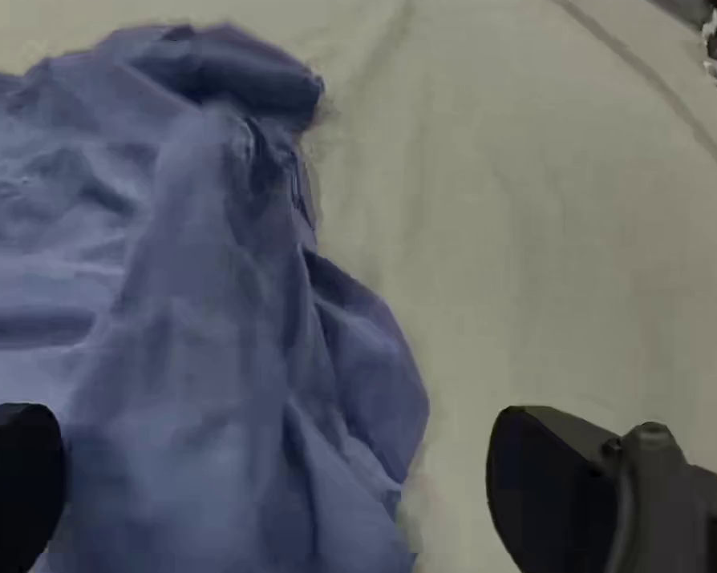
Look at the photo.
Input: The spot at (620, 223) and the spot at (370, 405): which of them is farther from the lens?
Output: Ranking the spot at (620, 223) and the spot at (370, 405) by depth, the farther comes out as the spot at (620, 223).
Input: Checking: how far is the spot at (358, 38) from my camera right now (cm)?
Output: The spot at (358, 38) appears at a camera distance of 33.7 cm.
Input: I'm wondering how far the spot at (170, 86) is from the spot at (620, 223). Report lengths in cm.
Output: The Euclidean distance from the spot at (620, 223) to the spot at (170, 86) measures 27.0 cm.
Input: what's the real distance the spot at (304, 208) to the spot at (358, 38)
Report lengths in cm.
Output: The segment joining the spot at (304, 208) and the spot at (358, 38) has a length of 21.0 cm.
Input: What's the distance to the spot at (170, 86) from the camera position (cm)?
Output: The spot at (170, 86) sits 22.6 cm from the camera.
